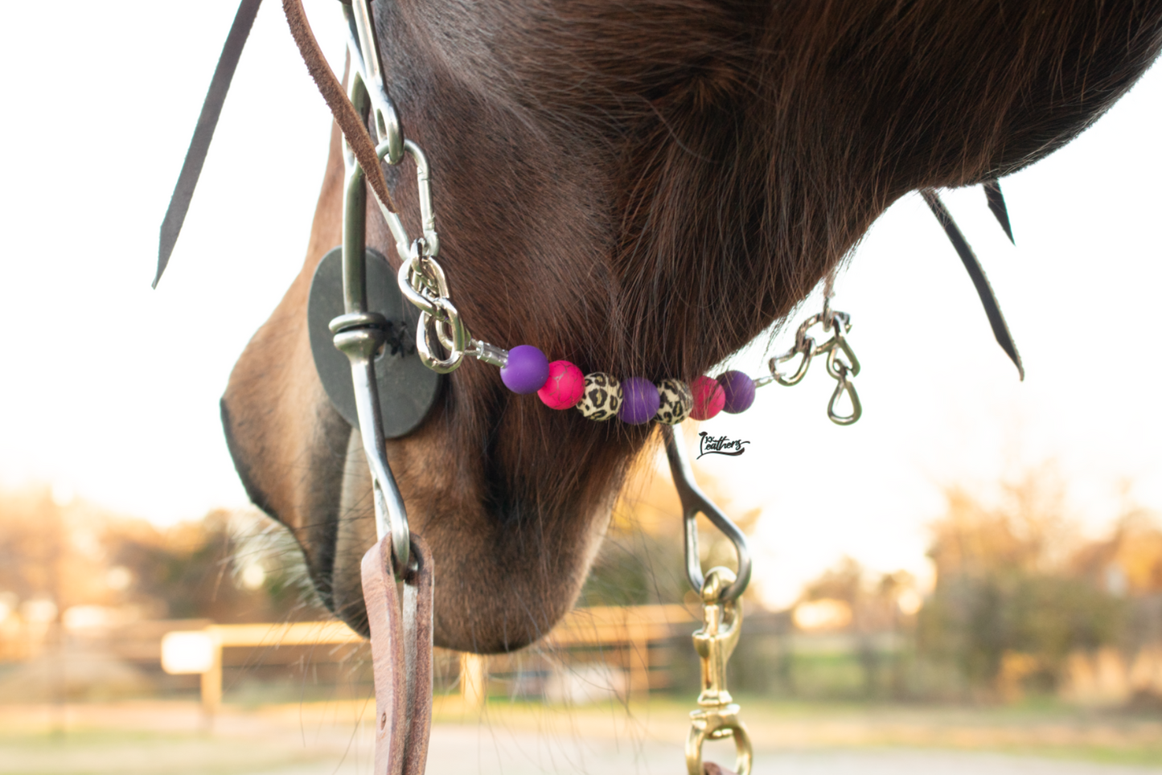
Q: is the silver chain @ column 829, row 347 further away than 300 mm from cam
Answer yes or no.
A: Yes
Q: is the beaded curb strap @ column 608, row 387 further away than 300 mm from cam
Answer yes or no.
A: Yes
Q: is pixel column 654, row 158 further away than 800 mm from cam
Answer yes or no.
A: No
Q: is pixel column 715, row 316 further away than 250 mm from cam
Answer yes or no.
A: Yes
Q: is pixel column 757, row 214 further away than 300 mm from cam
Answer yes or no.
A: Yes
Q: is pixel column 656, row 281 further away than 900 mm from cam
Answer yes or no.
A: No
